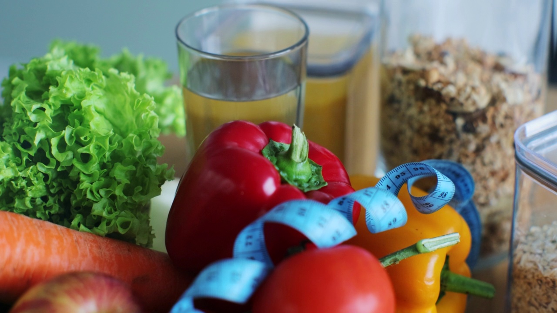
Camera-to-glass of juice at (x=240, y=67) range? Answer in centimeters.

42.3cm from the camera.

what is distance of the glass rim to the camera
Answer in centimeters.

Its depth is about 47.4cm.

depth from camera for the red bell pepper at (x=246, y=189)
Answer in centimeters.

That's 35.2cm.

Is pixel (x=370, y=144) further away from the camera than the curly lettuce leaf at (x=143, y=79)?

yes

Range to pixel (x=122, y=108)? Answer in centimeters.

Roughly 41.3cm from the viewpoint.

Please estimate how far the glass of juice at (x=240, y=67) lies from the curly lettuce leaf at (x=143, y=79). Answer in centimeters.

Roughly 11.5cm in a straight line.

